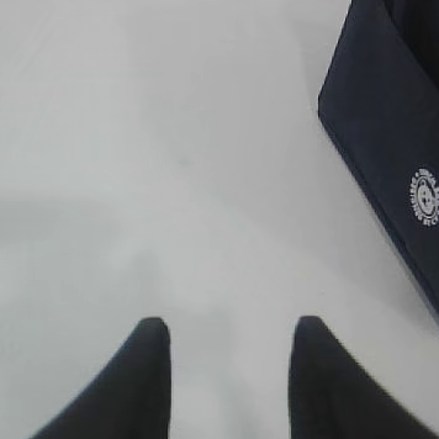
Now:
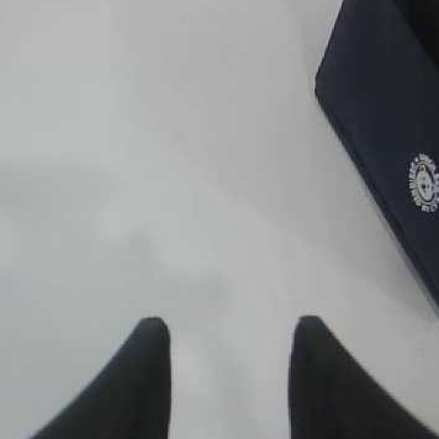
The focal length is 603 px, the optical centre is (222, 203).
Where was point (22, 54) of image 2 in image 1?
[33, 78]
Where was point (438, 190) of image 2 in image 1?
[438, 203]
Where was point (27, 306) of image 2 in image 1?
[36, 320]
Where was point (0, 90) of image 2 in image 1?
[11, 112]
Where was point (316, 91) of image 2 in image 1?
[319, 111]
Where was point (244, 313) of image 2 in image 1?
[250, 327]
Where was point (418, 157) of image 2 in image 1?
[419, 172]
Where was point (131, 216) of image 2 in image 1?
[138, 232]
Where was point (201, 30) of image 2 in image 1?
[206, 54]
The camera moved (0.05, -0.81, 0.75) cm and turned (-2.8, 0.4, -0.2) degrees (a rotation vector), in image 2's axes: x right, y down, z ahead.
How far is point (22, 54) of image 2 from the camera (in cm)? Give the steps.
In image 1: (33, 78)
Lens distortion: small
With the camera's turn undone = (33, 78) rotated by (2.8, -0.4, 0.2) degrees = (27, 46)
Disparity in y = 46 - 54 = -8 px, too small to triangulate
Estimated depth ≈ 44.6 cm
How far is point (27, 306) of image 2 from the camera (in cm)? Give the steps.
In image 1: (36, 320)
Lens distortion: small
With the camera's turn undone = (36, 320) rotated by (2.8, -0.4, 0.2) degrees = (33, 289)
Disparity in y = 289 - 306 = -17 px
Pixels from centre = 289 - 203 = 86 px
Depth = (focal length × move down - pixels from centre × move ahead) / disparity = (603 × (-0.81) - 86 × 0.75) / (-17) = (-488.43 - 64.5) / (-17) = -552.93 / (-17) = 32.5 cm
